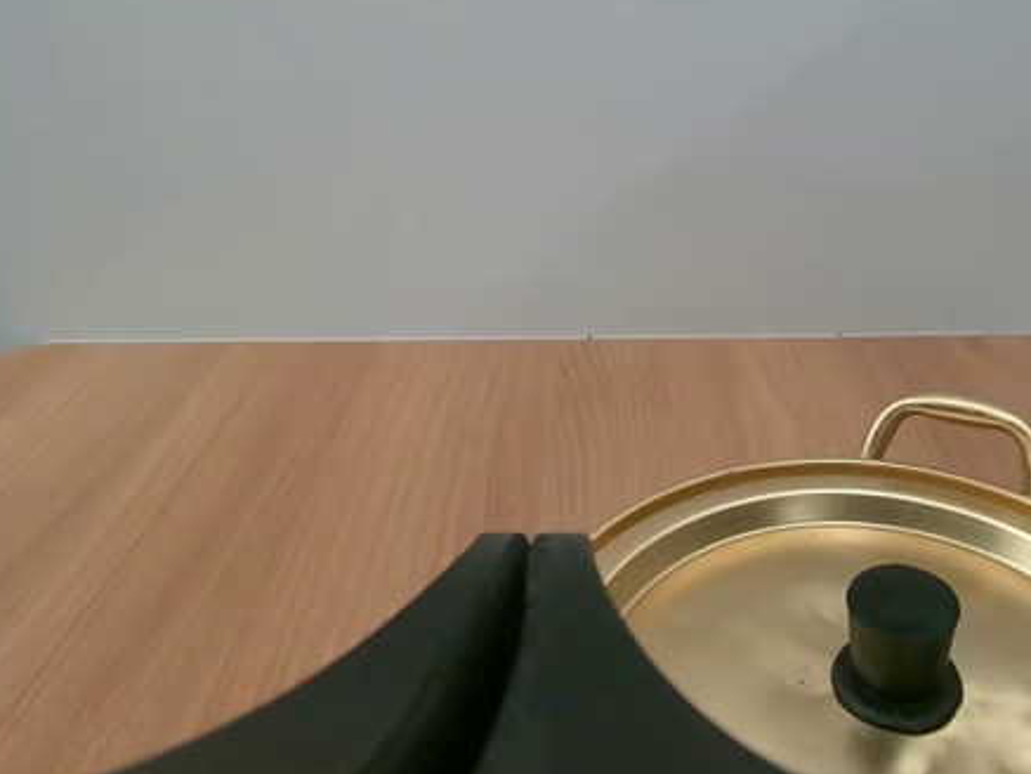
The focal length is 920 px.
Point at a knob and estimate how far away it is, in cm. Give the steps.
Location: (895, 680)
Edges: (896, 565), (896, 730)
Size in pixels = 730 - 565 = 165 px
Physical size ≈ 3.3 cm
Depth = focal length * physical size / size in pixels = 920 * 3.3 / 165 = 18.4 cm
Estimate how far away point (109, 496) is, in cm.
38.3
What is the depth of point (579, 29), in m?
0.43
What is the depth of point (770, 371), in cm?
47.4
